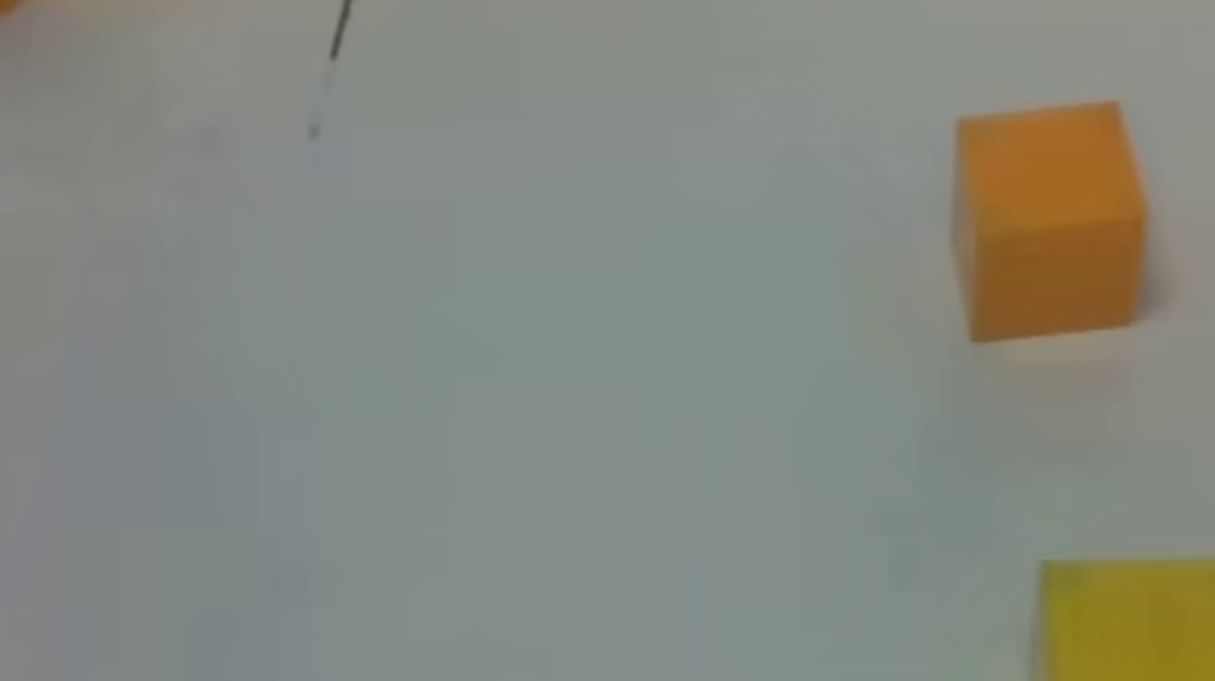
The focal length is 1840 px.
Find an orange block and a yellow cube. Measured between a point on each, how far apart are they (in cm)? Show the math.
Orange block: pixel (1052, 219), depth ≈ 41.9 cm
Yellow cube: pixel (1146, 652), depth ≈ 34.7 cm
Difference in the image plane ≈ 9.5 cm
Depth difference = 41.9 - 34.7 = 7.2 cm
Distance = √(difference in the image plane² + depth difference²) = √(9.5² + 7.2²) = 11.9 cm
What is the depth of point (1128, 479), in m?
0.418
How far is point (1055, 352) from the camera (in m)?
0.443
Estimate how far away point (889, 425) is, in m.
0.433
